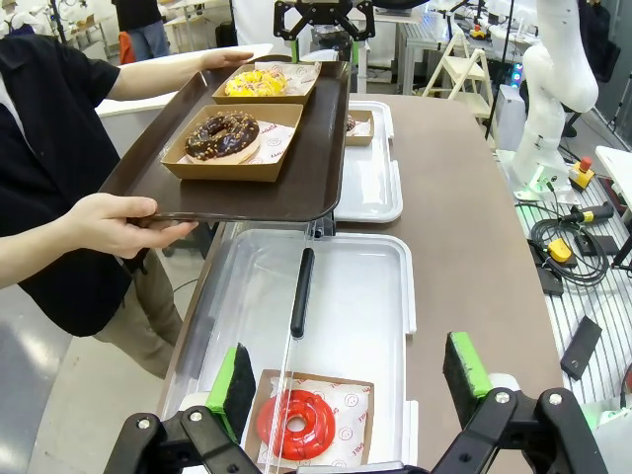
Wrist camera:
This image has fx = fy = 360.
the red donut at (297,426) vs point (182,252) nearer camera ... red donut at (297,426)
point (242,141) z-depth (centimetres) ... 41.5
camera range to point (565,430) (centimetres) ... 6.8
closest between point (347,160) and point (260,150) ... point (260,150)
